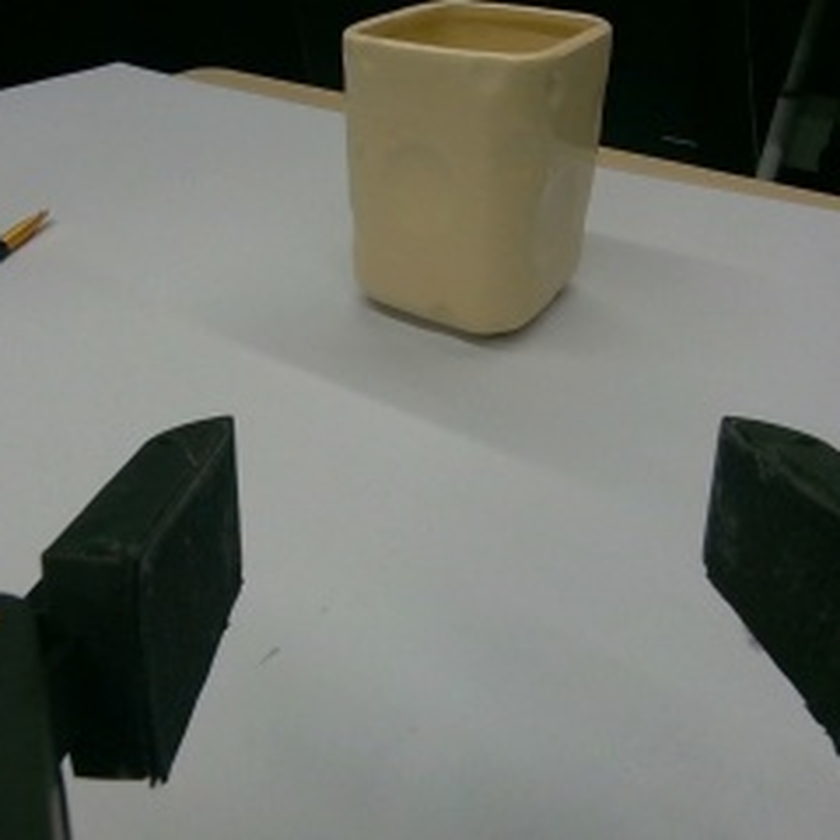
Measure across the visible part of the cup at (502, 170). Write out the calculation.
Actual size ~ 9.4 cm
Endpoints: (352, 154), (588, 180)
Size in the image = sqrt((588 - 352)**2 + (180 - 154)**2) = 237 px
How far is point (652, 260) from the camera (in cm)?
37.4
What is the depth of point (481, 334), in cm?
31.9
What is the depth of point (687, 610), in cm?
20.7
